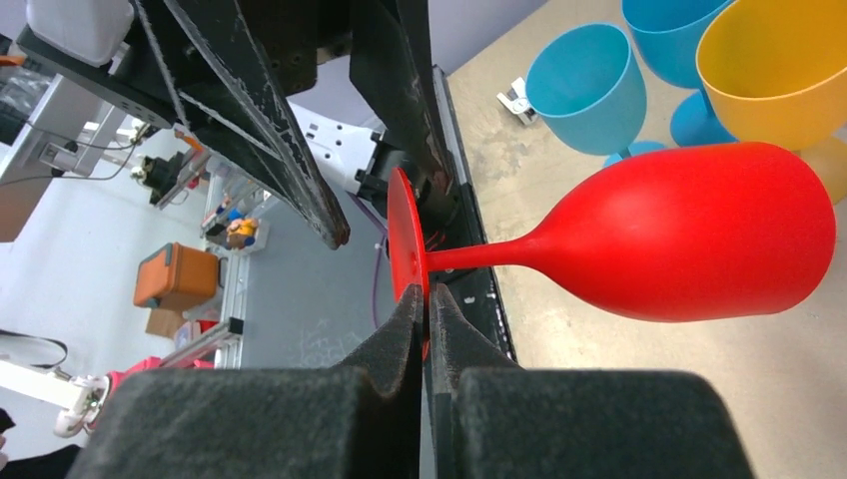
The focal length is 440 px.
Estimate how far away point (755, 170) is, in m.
0.17
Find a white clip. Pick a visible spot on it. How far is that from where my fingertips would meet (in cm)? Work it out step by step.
Where the fingertips would meet: at (426, 290), depth: about 15.0 cm
White clip: at (512, 100), depth: about 55.6 cm
Forward = object depth - fingertip depth = 55.6 - 15.0 = 40.6 cm
Right of the fingertips: about 10.6 cm
Down from the fingertips: about -20.3 cm
Distance = sqrt(forward^2 + right^2 + down^2) = sqrt(40.6^2 + 10.6^2 + (-20.3)^2) = 46.6 cm
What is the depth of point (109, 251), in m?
2.42
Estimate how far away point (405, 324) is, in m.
0.10
